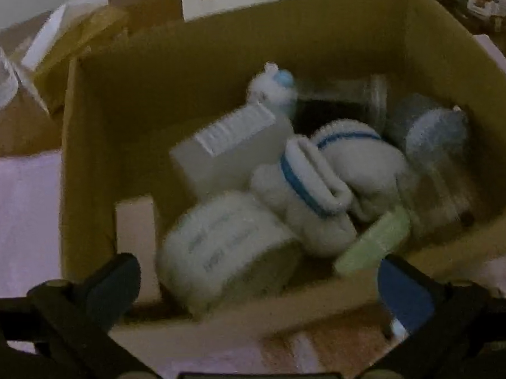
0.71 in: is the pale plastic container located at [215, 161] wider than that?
yes
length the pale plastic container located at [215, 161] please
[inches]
roughly 3.3 in
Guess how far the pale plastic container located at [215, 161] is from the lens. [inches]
roughly 10.7 in
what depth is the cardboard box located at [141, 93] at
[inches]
roughly 13.2 in
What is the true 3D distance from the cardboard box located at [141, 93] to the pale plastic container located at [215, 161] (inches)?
roughly 4.3 in
